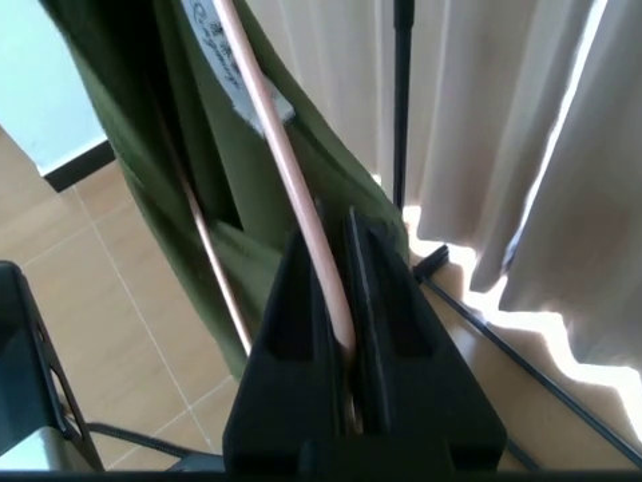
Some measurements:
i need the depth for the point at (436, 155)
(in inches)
37.0in

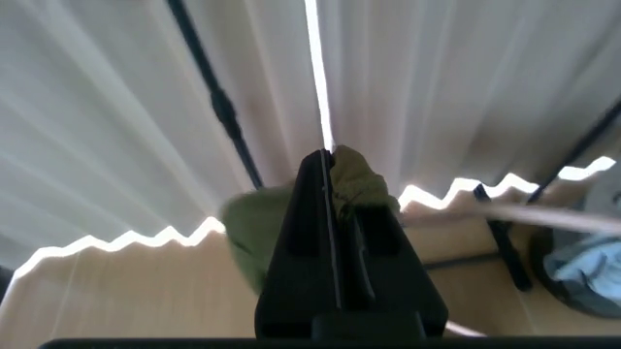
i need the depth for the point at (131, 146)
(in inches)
33.3in

